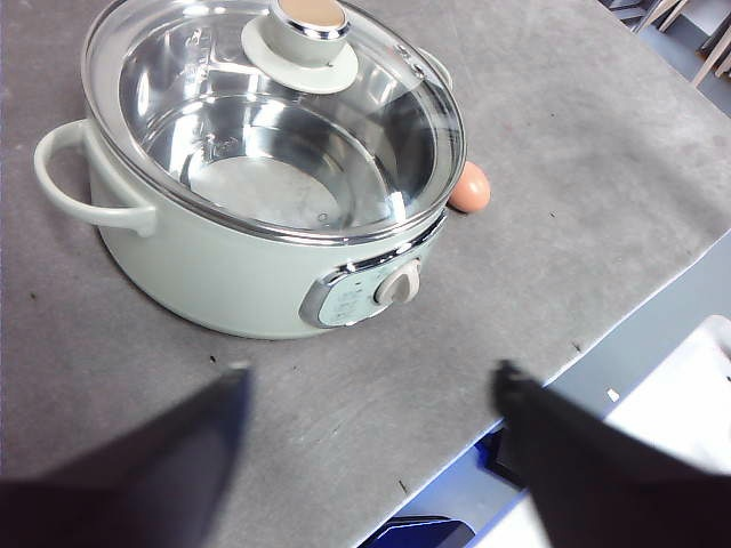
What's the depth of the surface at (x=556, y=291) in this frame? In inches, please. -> Around 20.1 inches.
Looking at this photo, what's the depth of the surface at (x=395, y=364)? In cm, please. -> Around 40.7 centimeters.
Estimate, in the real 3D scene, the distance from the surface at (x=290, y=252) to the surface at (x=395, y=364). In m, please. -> They're about 0.167 meters apart.
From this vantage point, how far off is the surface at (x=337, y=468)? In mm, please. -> 349 millimeters.
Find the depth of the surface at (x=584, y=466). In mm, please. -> It's about 88 millimeters away.
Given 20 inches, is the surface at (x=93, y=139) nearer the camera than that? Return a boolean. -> True
